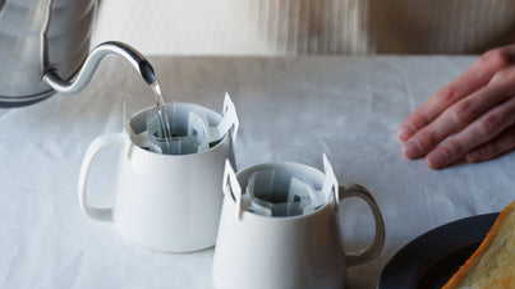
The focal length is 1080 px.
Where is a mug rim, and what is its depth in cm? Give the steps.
Pixel: (175, 156)
Edge pixels: (123, 129), (230, 137)
Size in the image = √((230 - 123)² + (137 - 129)²) = 107 px
True size ≈ 7.8 cm
Depth = focal length × true size / size in the image = 1080 × 7.8 / 107 = 78.7 cm
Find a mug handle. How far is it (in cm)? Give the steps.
Pixel: (84, 175)
Edge pixels: (90, 216), (102, 134)
Size in the image = √((102 - 90)² + (216 - 134)²) = 83 px
True size ≈ 5.9 cm
Depth = focal length × true size / size in the image = 1080 × 5.9 / 83 = 76.8 cm
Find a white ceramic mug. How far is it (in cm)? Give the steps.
Pixel: (286, 242)
Edge pixels: (214, 265), (380, 214)
Size in the image = √((380 - 214)² + (265 - 214)²) = 174 px
True size ≈ 11.3 cm
Depth = focal length × true size / size in the image = 1080 × 11.3 / 174 = 70.1 cm
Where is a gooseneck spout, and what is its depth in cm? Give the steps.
Pixel: (93, 64)
Edge pixels: (44, 81), (143, 56)
Size in the image = √((143 - 44)² + (81 - 56)²) = 102 px
True size ≈ 7.5 cm
Depth = focal length × true size / size in the image = 1080 × 7.5 / 102 = 79.4 cm
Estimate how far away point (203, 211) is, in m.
0.75
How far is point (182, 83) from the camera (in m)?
1.02
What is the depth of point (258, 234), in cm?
68.5
